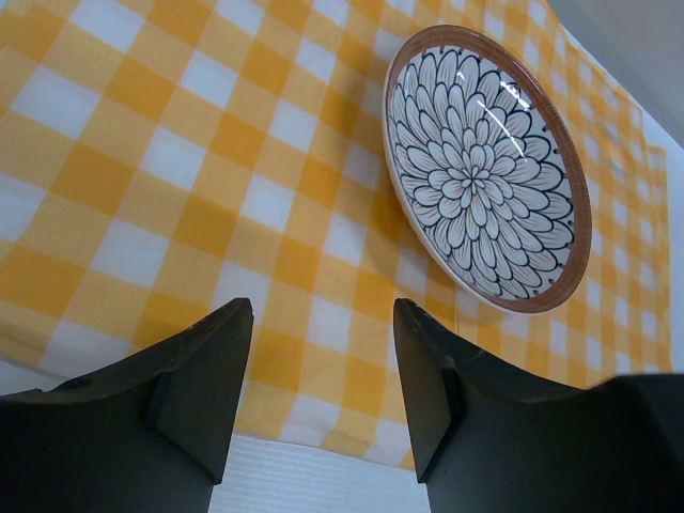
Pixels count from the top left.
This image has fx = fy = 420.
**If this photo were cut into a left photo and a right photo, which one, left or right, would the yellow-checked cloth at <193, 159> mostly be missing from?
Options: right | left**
right

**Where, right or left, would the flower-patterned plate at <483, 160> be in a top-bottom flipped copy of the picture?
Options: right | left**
right

